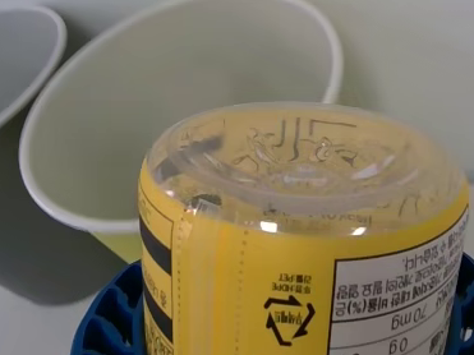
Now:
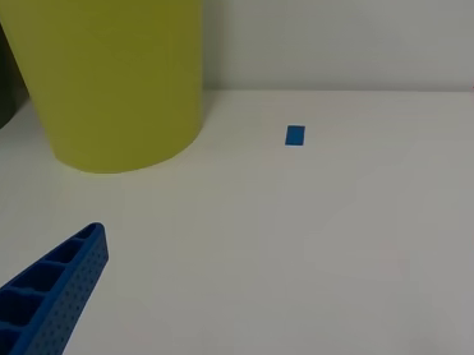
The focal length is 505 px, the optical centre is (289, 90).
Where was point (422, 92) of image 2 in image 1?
out of view
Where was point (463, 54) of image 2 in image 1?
out of view
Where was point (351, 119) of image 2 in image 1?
out of view
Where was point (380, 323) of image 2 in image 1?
out of view
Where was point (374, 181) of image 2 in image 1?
out of view
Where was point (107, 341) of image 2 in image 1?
out of view
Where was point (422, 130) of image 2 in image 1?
out of view
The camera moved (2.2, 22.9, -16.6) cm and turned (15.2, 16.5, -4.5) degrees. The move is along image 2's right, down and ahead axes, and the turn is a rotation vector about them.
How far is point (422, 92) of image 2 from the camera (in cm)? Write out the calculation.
In image 1: out of view, so can't triangulate
Depth ~ 63.0 cm
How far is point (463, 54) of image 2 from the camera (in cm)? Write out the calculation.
In image 1: out of view, so can't triangulate
Depth ~ 61.5 cm
